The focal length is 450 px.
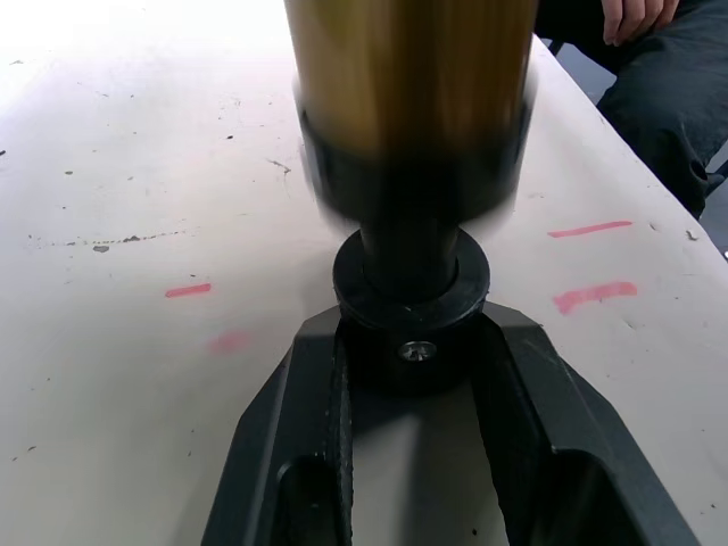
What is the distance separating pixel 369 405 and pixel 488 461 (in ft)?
0.082

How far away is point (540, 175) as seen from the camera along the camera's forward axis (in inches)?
5.33

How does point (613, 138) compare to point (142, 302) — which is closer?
point (142, 302)

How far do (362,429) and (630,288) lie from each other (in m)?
0.075

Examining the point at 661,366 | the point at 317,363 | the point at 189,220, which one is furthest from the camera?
the point at 189,220

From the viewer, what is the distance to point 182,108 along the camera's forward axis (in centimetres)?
16.0

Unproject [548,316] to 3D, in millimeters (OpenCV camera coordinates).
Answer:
(44, 11, 105)

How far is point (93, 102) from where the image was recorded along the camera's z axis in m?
0.163

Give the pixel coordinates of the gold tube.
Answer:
[408,81]

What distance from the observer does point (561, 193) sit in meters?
0.130

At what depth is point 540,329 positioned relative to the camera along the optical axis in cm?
7.7

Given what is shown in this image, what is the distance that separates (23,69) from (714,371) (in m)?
0.248

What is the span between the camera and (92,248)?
12.2 centimetres

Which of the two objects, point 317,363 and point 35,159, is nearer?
point 317,363

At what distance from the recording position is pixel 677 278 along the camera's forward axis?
0.111 metres

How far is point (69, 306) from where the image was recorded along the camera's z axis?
110 mm

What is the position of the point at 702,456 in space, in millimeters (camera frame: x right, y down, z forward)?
(66, 36, 85)

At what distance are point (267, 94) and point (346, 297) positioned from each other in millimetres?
114
